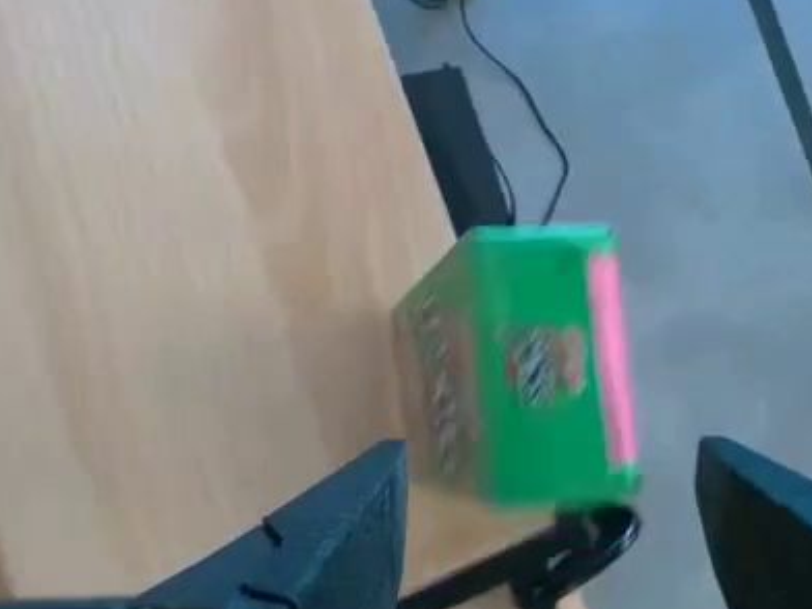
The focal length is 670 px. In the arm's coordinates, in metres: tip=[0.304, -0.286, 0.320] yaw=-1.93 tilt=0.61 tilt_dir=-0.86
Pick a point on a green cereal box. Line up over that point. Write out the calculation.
Green cereal box: pixel (520, 367)
Spot straight below the gripper: (388, 462)
Gap right in the picture ≈ 0.012 m
Gap up in the picture ≈ 0.024 m
Picture right, in the arm's axes = (cos(yaw), sin(yaw)) = (cos(-1.93), sin(-1.93)) = (-0.352, -0.936)
Picture up, in the arm's axes = (-sin(yaw), cos(yaw)) = (0.936, -0.352)
Move = gap right * picture right + gap up * picture up = 0.012 * (-0.352, -0.936) + 0.024 * (0.936, -0.352) = (0.018, -0.020) m
New position = tip + move = (0.304, -0.286) + (0.018, -0.020) = (0.322, -0.306) m
Length of the move = sqrt(0.018^2 + (-0.020)^2) = 0.027 m
Already lined up (within 0.02 m)? 0.027 >= 0.02, so no
